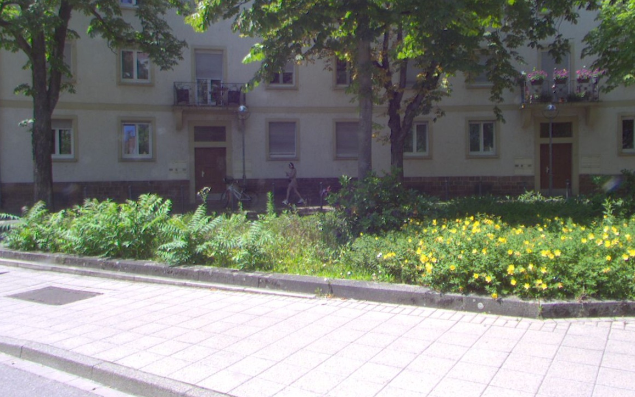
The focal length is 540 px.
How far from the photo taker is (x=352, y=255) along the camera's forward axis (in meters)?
6.62

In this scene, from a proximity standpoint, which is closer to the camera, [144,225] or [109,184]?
[144,225]

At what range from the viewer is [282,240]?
8.61 metres

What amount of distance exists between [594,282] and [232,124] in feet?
65.4

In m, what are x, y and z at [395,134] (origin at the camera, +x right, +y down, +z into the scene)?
(3.03, -2.41, 20.83)

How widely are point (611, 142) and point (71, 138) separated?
896 inches

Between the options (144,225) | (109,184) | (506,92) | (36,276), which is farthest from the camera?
(506,92)

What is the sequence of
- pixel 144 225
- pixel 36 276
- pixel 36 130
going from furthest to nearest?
pixel 36 130, pixel 144 225, pixel 36 276

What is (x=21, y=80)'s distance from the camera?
2071cm

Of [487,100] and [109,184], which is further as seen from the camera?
[487,100]

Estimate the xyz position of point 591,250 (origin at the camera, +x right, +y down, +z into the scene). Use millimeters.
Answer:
(2643, 478, 5221)

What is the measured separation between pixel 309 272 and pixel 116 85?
18194mm

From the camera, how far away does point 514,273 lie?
16.4ft

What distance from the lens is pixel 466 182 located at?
2425 cm

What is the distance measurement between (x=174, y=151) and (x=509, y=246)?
19.4 meters

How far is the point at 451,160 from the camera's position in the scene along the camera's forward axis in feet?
79.6

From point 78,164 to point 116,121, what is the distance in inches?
88.4

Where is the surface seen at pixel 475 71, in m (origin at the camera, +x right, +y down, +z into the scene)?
(2.71, -2.09, 9.19)

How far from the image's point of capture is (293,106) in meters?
23.9

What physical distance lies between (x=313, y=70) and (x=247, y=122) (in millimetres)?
3720

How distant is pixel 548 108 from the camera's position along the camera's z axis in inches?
829

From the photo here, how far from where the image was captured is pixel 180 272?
23.8 ft
